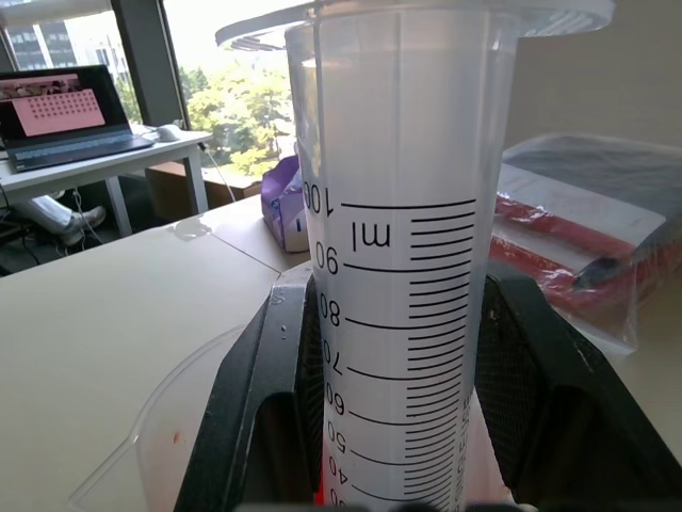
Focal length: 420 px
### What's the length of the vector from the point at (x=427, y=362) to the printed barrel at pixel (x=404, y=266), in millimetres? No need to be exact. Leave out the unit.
20

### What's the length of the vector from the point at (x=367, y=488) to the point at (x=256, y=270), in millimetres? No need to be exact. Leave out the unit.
352

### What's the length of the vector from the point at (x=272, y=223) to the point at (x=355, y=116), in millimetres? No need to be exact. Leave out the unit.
425

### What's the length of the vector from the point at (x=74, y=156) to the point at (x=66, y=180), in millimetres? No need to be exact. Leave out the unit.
90

